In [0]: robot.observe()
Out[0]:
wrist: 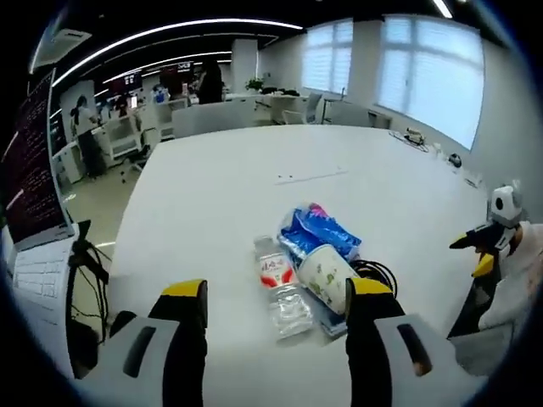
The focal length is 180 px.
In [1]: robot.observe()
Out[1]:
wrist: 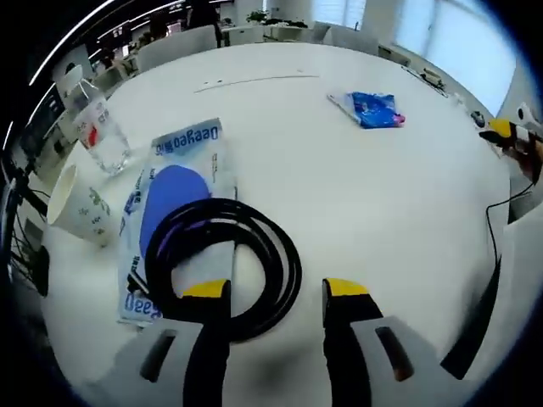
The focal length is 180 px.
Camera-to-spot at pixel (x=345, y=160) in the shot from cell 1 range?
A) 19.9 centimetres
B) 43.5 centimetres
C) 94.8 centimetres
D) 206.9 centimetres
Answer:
A) 19.9 centimetres
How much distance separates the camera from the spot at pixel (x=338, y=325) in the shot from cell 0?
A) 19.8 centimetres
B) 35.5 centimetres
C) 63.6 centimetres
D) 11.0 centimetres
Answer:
A) 19.8 centimetres
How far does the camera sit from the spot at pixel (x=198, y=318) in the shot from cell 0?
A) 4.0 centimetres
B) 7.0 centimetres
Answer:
B) 7.0 centimetres
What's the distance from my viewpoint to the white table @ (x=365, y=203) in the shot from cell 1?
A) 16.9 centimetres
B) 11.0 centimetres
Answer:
A) 16.9 centimetres
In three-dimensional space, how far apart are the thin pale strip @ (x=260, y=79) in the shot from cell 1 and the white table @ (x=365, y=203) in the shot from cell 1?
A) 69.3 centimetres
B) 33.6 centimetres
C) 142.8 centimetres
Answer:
B) 33.6 centimetres
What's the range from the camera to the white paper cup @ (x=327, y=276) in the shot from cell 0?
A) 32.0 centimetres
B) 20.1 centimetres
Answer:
B) 20.1 centimetres
